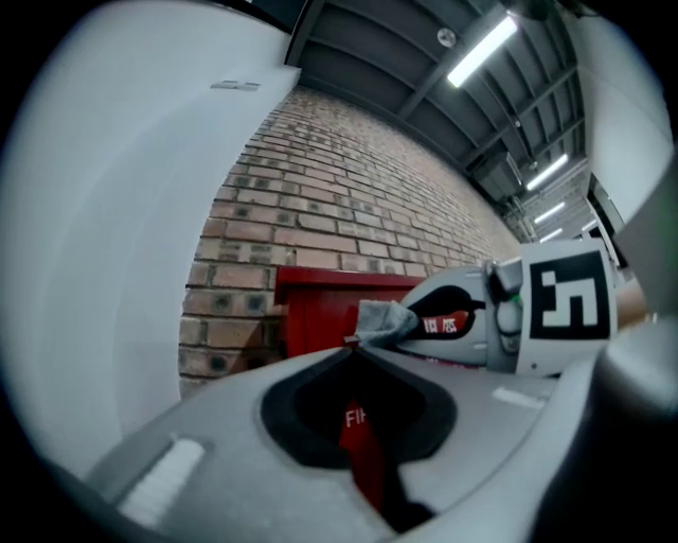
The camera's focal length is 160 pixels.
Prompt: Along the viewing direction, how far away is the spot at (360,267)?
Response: roughly 0.459 metres

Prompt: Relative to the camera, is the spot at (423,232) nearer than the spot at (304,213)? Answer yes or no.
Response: no

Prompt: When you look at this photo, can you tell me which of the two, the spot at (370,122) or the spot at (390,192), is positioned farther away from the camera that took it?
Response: the spot at (370,122)

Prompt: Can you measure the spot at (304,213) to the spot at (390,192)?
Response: roughly 0.470 metres

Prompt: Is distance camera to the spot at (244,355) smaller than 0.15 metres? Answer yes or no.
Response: no

